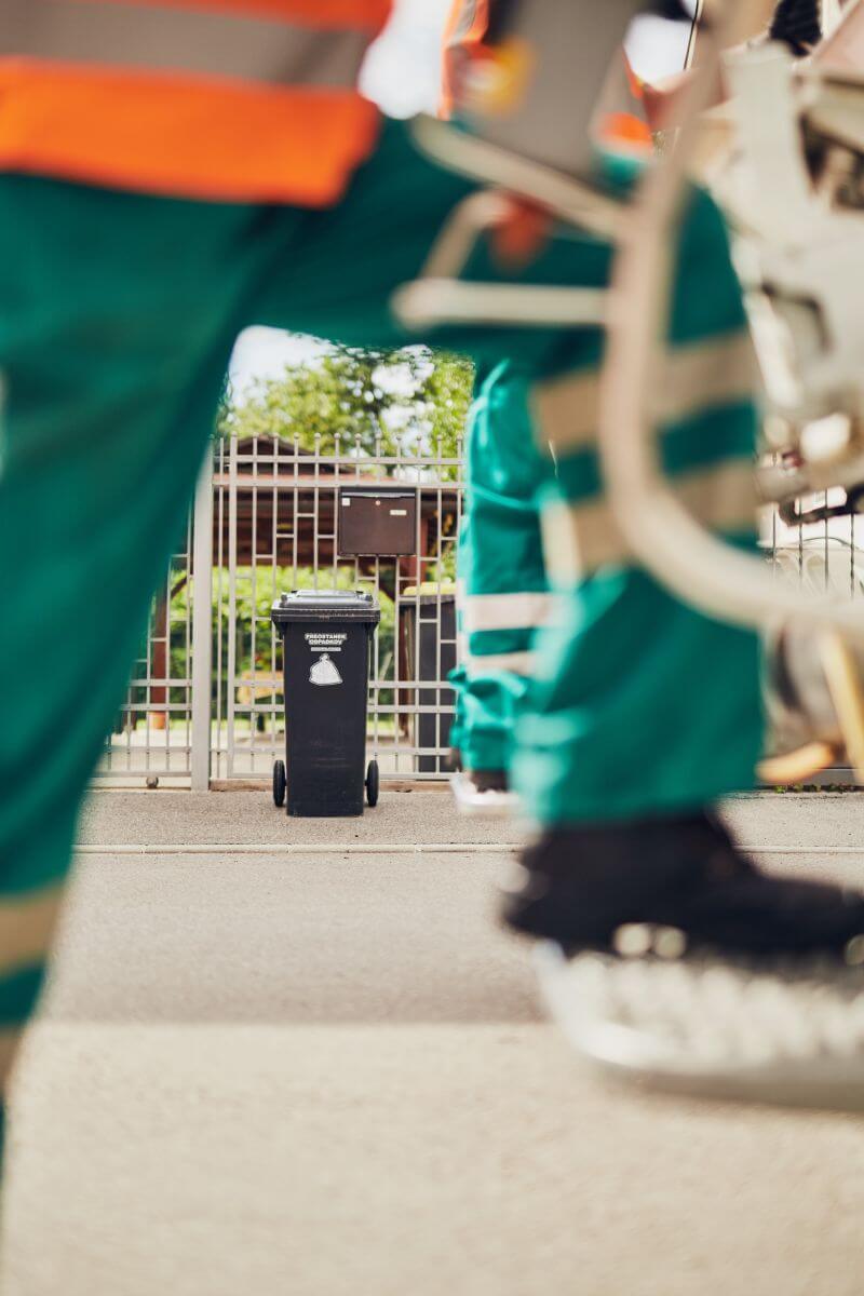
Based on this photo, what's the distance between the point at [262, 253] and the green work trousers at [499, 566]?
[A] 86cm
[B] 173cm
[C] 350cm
A
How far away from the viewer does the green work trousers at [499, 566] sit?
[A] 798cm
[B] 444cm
B
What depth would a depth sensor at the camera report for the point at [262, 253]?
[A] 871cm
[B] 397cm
B
